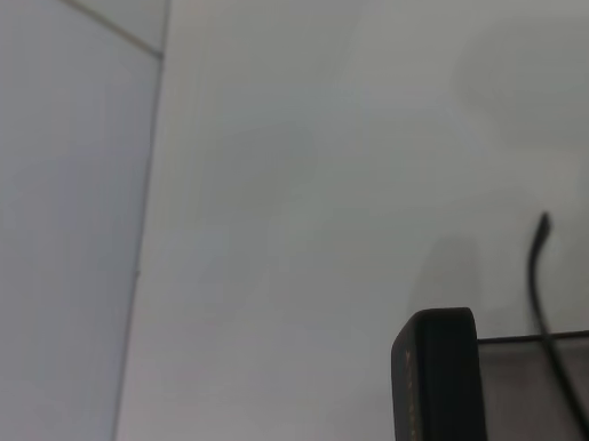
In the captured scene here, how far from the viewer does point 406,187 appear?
12.41 inches

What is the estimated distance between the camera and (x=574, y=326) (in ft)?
0.846

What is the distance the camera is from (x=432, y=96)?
320 mm

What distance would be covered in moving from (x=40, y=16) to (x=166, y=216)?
12.6cm

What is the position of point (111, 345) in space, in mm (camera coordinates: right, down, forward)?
(-101, 69, 384)

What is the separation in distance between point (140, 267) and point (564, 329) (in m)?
0.239

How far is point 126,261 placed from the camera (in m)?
0.400

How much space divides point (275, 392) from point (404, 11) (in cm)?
19.4

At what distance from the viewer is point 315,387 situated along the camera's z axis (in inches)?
12.45

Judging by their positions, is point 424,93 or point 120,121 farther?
point 120,121

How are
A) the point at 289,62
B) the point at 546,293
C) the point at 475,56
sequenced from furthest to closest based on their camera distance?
the point at 289,62
the point at 475,56
the point at 546,293

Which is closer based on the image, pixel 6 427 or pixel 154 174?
pixel 6 427

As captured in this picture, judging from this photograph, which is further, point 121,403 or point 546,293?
point 121,403

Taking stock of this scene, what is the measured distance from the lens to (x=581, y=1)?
11.41 inches

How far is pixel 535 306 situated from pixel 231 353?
6.00 inches

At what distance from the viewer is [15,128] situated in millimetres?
350

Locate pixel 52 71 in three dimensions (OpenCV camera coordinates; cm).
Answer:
(-12.9, -8.0, 37.2)

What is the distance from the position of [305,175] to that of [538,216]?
11.9cm

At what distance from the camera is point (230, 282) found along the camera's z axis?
36.3 cm

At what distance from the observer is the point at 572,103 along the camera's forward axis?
0.281m

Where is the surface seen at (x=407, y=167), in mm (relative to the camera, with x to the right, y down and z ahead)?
(52, -24, 318)

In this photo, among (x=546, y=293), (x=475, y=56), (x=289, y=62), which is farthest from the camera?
(x=289, y=62)

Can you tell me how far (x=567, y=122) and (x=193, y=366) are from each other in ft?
0.702
